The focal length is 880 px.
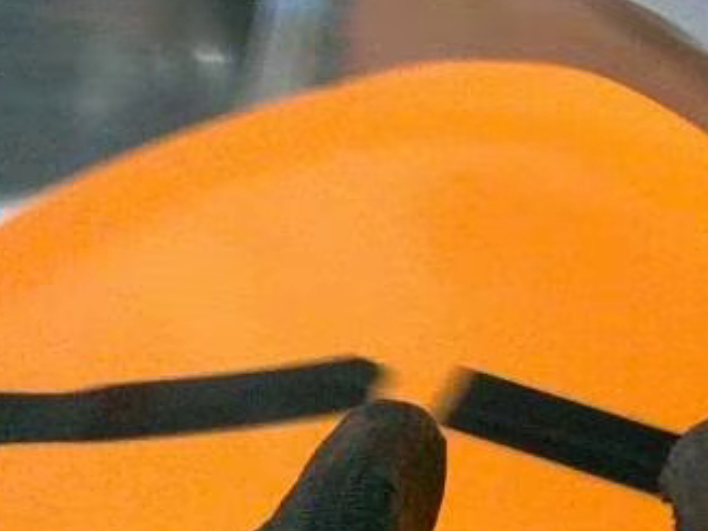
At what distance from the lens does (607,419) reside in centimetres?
15.7

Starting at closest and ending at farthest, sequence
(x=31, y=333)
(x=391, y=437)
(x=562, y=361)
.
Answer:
(x=391, y=437) < (x=562, y=361) < (x=31, y=333)

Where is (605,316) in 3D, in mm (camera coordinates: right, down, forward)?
(53, 11, 180)

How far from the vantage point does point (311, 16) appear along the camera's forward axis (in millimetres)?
399

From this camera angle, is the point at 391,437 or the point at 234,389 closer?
the point at 391,437

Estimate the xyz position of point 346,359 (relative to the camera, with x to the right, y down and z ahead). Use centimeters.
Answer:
(-0.1, 2.0, 18.8)

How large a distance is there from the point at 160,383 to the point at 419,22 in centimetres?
24.3

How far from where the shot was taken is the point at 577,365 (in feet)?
0.561

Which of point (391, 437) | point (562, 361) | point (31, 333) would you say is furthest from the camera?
point (31, 333)

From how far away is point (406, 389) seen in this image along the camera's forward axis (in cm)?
17.7

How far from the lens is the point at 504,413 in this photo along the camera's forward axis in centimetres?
16.5

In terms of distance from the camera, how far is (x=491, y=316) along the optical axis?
7.40 inches

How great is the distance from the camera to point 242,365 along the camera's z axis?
0.194 metres

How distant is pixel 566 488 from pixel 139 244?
5.30 inches

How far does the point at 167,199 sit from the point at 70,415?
0.073 meters

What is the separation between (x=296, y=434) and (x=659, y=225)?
0.096m

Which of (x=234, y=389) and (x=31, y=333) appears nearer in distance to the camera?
(x=234, y=389)

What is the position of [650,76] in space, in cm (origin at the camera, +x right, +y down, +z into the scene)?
(10.9, -7.0, 31.4)

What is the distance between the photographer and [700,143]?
0.680 ft

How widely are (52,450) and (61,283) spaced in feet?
0.177

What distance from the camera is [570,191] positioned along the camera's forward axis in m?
0.214

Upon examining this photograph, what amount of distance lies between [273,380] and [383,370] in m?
0.024
